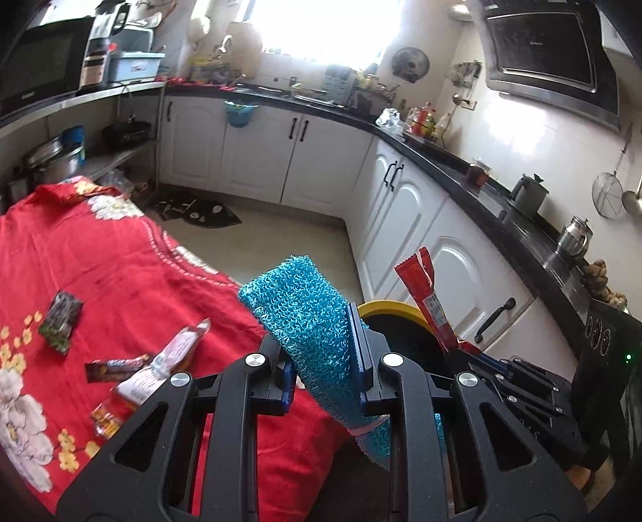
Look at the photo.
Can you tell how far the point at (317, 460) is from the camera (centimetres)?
Roughly 18.5 cm.

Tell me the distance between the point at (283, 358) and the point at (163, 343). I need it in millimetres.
Roughly 219 mm.

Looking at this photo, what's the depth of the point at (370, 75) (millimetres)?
Roughly 1430 mm.

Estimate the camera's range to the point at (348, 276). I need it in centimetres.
Roughly 133.7 cm.

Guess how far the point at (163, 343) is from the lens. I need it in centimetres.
Roughly 22.1 cm.

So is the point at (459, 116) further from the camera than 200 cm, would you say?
No.

